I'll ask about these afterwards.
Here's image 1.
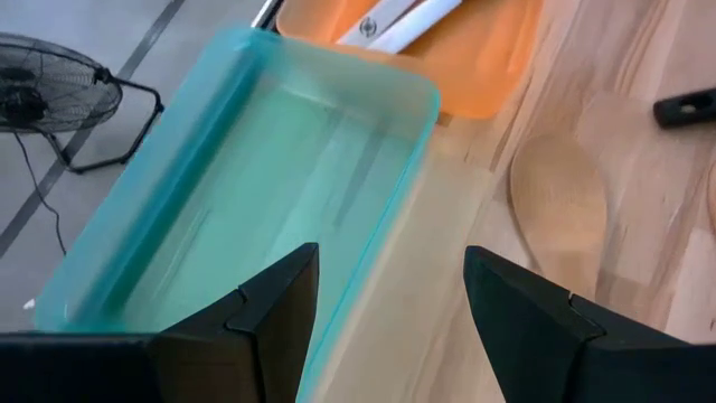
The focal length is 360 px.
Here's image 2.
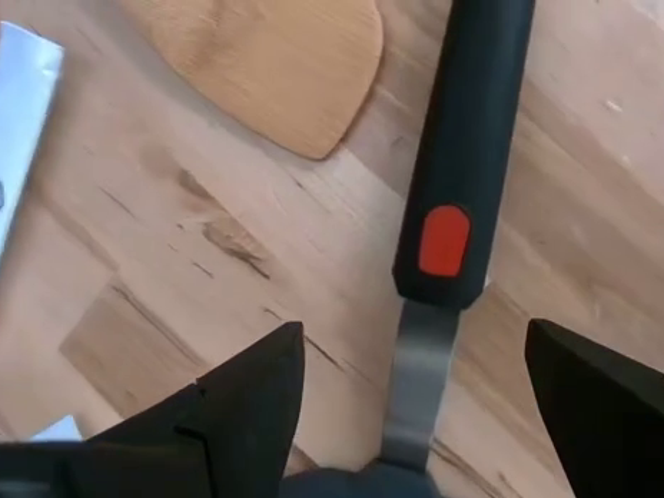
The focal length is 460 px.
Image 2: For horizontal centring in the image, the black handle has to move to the left.
